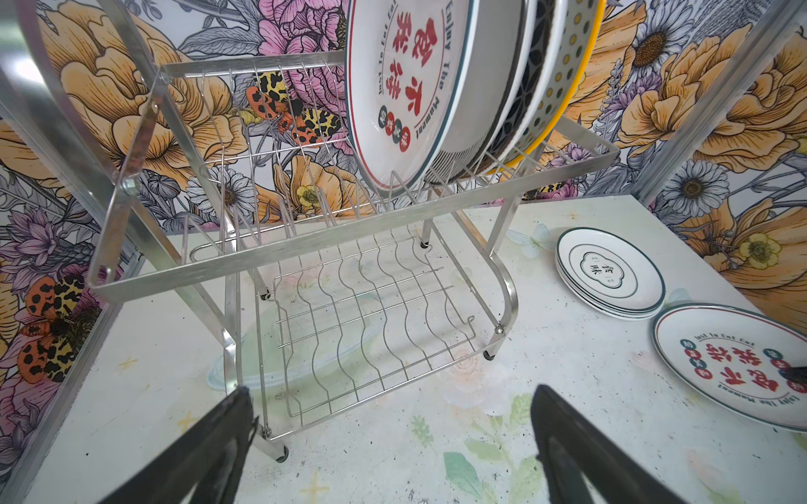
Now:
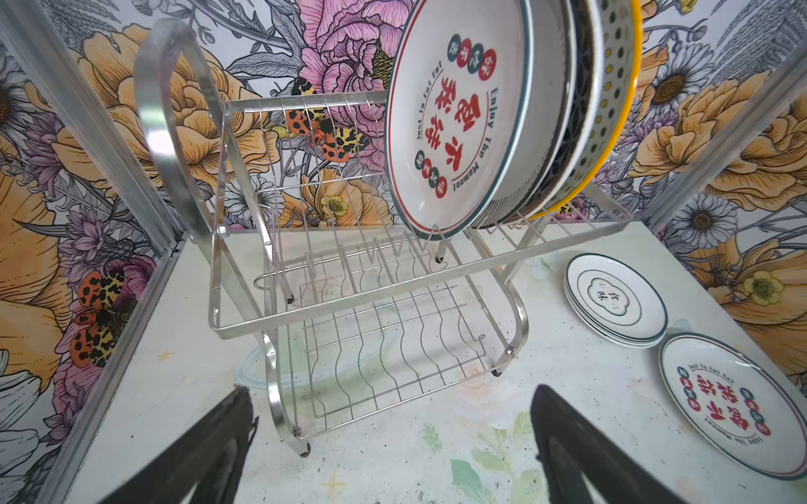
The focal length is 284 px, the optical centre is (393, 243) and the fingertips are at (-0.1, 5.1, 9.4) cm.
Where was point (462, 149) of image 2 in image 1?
[422, 87]
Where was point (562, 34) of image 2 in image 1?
out of view
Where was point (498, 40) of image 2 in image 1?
out of view
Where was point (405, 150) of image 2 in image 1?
[368, 107]
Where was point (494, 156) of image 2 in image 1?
[452, 77]
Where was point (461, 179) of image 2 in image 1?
[423, 122]
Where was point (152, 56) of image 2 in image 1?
out of view
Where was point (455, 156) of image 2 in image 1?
[416, 98]
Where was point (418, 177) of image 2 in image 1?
[382, 136]
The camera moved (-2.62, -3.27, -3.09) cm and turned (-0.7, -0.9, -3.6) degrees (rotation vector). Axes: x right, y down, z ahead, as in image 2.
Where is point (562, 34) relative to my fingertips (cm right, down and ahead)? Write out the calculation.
Match in image 1: out of view, so can't triangulate
Depth ≈ 15.8 cm
Right of the camera ≈ 9.4 cm
Down from the camera ≈ -10.9 cm
From the fingertips = (right, down, depth) - fingertips = (9.4, -10.9, 15.8) - (-0.1, 5.1, 9.4) = (9.5, -16.0, 6.4) cm
Would closing now pinch that exact spot? no
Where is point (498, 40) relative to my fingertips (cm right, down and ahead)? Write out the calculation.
Match in image 1: out of view, so can't triangulate
Depth ≈ 18.8 cm
Right of the camera ≈ 7.0 cm
Down from the camera ≈ -12.5 cm
From the fingertips = (right, down, depth) - fingertips = (7.0, -12.5, 18.8) - (-0.1, 5.1, 9.4) = (7.1, -17.6, 9.4) cm
Would closing now pinch that exact spot? no
